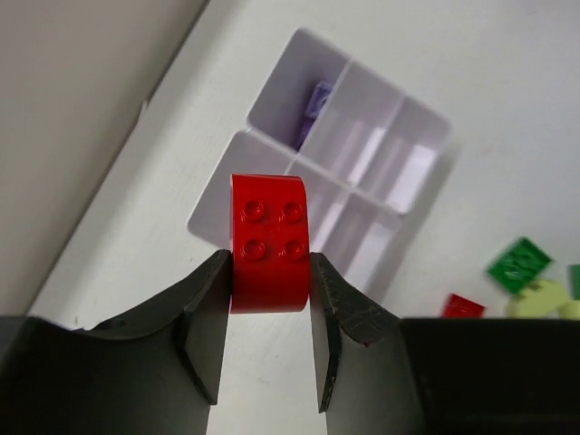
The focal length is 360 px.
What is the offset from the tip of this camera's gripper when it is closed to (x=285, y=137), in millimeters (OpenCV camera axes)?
(8, -104, 223)

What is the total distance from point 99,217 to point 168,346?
1.490 feet

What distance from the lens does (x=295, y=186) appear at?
0.152 m

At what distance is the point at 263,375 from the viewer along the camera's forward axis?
38.0cm

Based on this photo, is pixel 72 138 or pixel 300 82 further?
pixel 72 138

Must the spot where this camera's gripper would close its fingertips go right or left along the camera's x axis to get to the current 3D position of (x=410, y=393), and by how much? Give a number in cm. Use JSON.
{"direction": "right", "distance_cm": 1.9}

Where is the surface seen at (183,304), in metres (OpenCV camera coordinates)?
(-0.025, 0.021, 0.089)

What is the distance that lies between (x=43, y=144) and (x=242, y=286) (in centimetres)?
38.1

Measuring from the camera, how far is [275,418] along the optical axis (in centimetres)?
37.0

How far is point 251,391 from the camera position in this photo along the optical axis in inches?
14.99

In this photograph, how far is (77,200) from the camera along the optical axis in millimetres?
473

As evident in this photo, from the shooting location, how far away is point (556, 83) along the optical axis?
35.8 centimetres

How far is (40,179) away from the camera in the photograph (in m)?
0.416

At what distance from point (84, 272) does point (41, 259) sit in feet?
0.221

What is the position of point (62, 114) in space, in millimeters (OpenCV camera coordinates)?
(-253, -121, 402)

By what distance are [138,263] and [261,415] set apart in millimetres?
229

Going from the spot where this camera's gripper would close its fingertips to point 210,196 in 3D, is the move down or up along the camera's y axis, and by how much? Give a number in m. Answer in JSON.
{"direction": "up", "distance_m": 0.037}

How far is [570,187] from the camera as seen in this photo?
0.339m

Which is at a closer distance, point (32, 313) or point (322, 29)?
point (322, 29)

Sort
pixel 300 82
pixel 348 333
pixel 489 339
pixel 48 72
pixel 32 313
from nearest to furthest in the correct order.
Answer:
1. pixel 489 339
2. pixel 348 333
3. pixel 300 82
4. pixel 48 72
5. pixel 32 313

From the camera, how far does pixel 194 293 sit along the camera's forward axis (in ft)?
0.319

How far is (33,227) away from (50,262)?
0.215 ft

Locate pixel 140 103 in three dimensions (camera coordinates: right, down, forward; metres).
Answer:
(-0.196, -0.161, 0.487)

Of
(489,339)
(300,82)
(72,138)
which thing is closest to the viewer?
(489,339)

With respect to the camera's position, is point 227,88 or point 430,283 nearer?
point 430,283

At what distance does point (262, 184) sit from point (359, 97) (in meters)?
0.236

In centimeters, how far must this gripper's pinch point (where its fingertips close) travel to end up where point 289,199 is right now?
2.7
